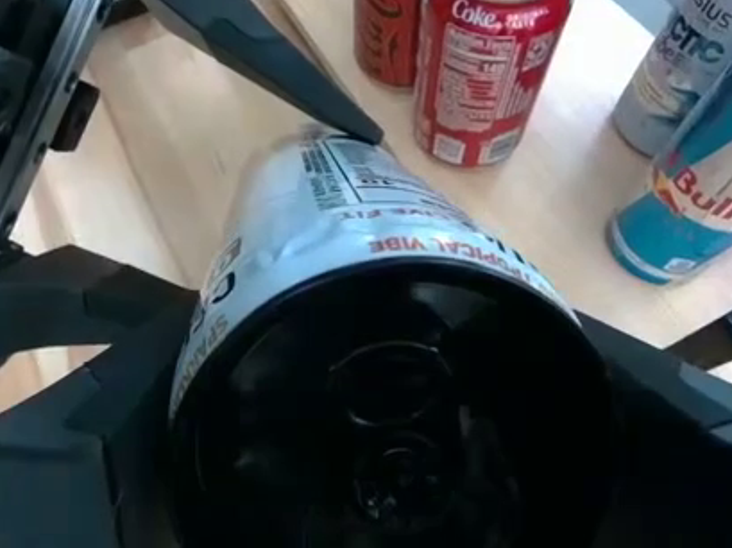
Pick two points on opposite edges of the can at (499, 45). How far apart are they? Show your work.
Physical size ≈ 6.3 cm
Edges: (423, 17), (549, 64)
Apparent size = √((549 - 423)² + (64 - 17)²) = 134 px
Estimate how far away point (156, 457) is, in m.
0.07
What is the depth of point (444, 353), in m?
0.07
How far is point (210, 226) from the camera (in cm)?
38.5
